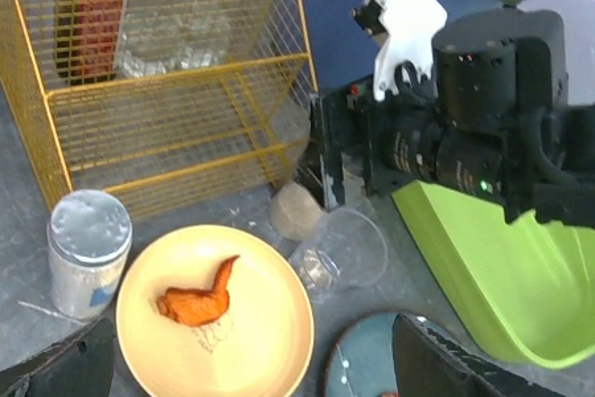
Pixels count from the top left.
Turning the image 90 degrees clockwise, in which half would the chicken wing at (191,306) land, top or bottom?
Answer:
top
If the chicken wing slid into the jar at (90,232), which way would the jar get knocked from the camera's view, right or left?
Answer:
left
Where should a robot be, left or right of the jar, to pull it away from the side edge of the picture it's nearest?
Answer:
right
If the screen darkens row by row starting at the top, which of the jar or the chicken wing goes dark first?
Answer:
the jar
